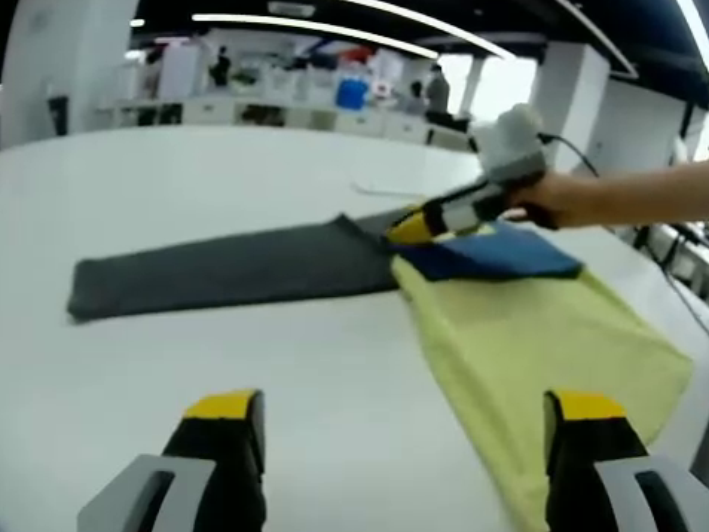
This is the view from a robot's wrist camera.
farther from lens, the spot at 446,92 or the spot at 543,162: the spot at 446,92
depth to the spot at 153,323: 20.6 centimeters
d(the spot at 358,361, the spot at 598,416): 16.4 centimeters
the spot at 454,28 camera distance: 410.0 centimeters
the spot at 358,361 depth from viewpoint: 21.6 centimeters
